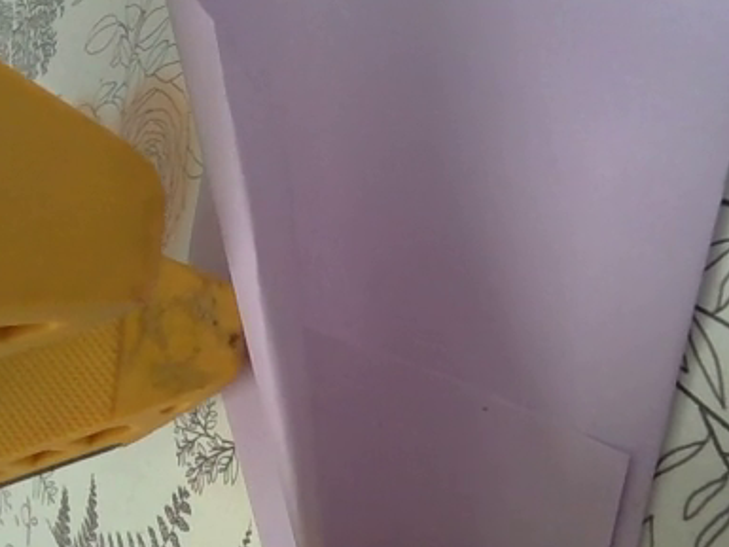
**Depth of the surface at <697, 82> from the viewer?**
7.5 centimeters

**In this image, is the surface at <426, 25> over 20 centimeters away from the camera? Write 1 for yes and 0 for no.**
0

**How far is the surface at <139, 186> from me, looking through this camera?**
7.4 centimeters

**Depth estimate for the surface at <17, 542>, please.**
21.1 centimeters

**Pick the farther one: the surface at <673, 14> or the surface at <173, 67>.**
the surface at <173, 67>

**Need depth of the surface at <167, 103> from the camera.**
16.0 centimeters

